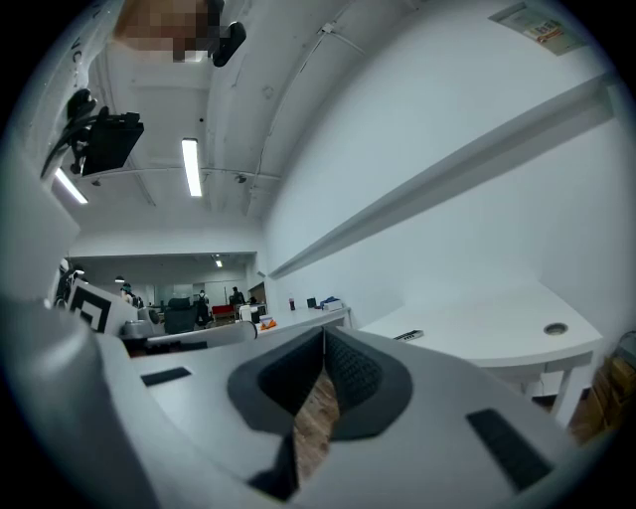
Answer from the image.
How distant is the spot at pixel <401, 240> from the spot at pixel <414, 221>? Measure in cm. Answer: The distance is about 15.7 cm.
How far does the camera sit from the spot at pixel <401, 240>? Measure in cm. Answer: Around 96.9 cm.
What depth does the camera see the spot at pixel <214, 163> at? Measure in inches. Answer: It's about 83.8 in away.
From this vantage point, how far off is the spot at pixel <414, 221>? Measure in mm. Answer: The depth is 887 mm.
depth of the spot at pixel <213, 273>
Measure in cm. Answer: Around 426.4 cm.
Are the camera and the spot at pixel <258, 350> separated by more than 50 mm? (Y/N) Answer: Y
